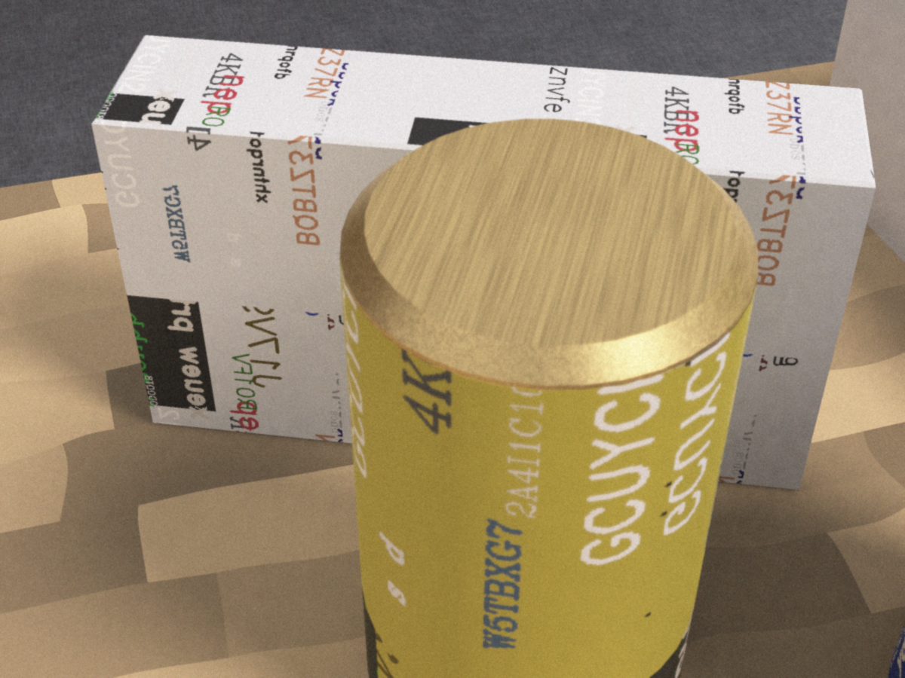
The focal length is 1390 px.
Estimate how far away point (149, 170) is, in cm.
29.9
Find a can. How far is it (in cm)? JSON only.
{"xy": [539, 398], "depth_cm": 19.7}
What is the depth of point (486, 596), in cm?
23.0
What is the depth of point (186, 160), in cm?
29.6
